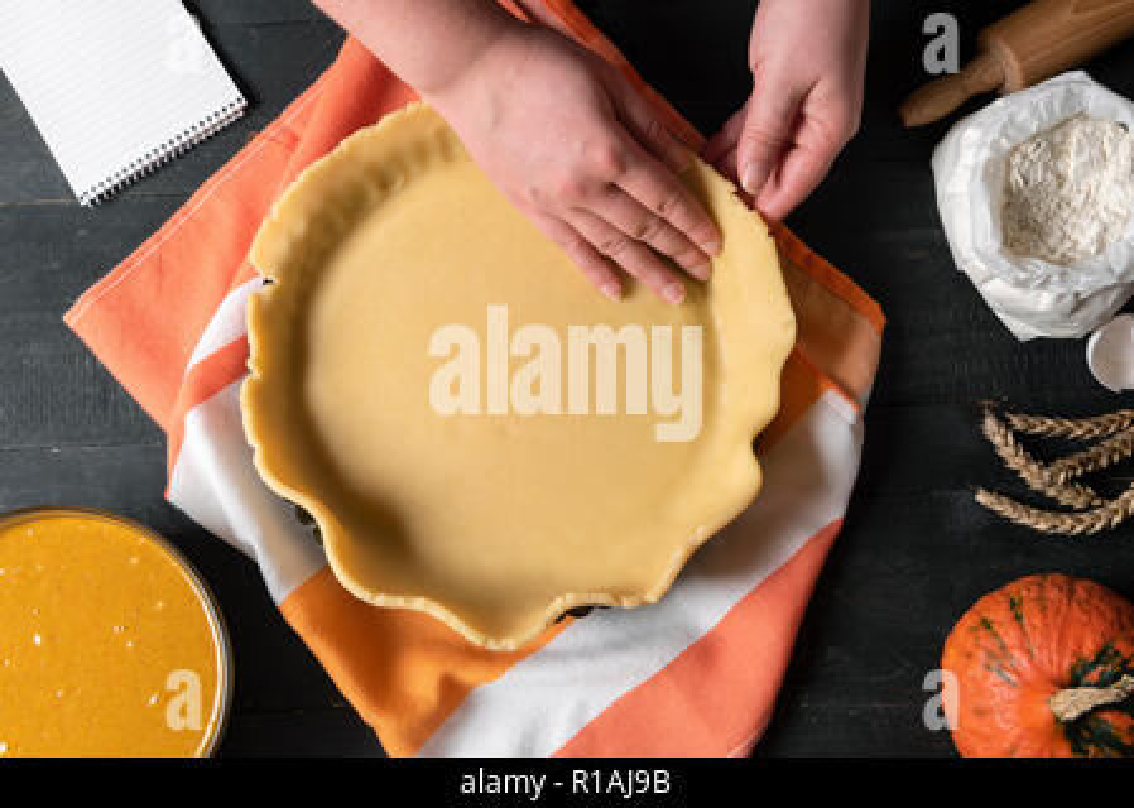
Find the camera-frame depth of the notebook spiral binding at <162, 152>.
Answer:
approx. 83.5 centimeters
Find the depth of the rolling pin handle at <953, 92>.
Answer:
approx. 82.9 centimeters
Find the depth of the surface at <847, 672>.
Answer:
approx. 84.0 centimeters
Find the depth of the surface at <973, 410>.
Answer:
approx. 85.2 centimeters
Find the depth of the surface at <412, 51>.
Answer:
approx. 72.9 centimeters
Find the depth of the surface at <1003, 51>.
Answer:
approx. 82.1 centimeters
